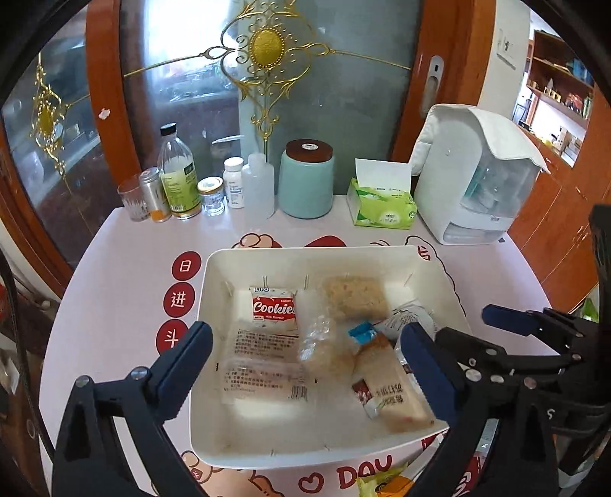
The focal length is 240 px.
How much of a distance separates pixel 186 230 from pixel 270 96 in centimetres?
31.4

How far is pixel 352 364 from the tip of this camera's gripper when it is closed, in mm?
160

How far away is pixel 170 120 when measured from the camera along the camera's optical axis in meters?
0.370

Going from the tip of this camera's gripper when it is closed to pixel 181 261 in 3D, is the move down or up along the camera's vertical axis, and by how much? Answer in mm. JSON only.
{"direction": "up", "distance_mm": 30}

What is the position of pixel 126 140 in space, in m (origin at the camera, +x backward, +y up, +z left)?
(-0.352, 0.258, 0.387)

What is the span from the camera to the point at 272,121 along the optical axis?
1.371 feet

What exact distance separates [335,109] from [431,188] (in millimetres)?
260

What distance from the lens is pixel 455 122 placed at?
0.310 meters

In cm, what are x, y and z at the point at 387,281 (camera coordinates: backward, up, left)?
(-36.4, -3.7, -13.6)

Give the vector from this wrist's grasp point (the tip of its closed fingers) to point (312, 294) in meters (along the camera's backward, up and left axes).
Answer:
(-0.217, -0.019, -0.012)

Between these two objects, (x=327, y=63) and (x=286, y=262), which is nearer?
(x=286, y=262)

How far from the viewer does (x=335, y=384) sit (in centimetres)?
26.3

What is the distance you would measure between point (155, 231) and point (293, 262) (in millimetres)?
325

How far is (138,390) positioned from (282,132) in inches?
19.56

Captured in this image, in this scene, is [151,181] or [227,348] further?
[151,181]

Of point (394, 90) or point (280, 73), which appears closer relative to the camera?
point (280, 73)

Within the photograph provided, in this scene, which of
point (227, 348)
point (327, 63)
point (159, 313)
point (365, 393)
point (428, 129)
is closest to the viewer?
point (365, 393)

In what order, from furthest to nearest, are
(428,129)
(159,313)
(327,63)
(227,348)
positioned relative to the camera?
1. (428,129)
2. (327,63)
3. (159,313)
4. (227,348)

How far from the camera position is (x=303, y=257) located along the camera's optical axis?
304 millimetres

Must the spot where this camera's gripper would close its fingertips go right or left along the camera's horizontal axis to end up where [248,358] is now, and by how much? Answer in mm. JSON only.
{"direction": "left", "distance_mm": 61}

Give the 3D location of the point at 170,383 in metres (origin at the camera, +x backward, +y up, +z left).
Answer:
(-0.066, -0.045, 0.048)

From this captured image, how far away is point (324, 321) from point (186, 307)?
20.7 cm

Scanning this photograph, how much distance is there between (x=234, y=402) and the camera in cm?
23.9

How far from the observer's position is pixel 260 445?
0.676 ft

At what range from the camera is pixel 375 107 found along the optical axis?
41.3cm

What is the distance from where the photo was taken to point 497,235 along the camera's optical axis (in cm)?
44.5

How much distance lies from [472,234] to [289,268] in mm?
420
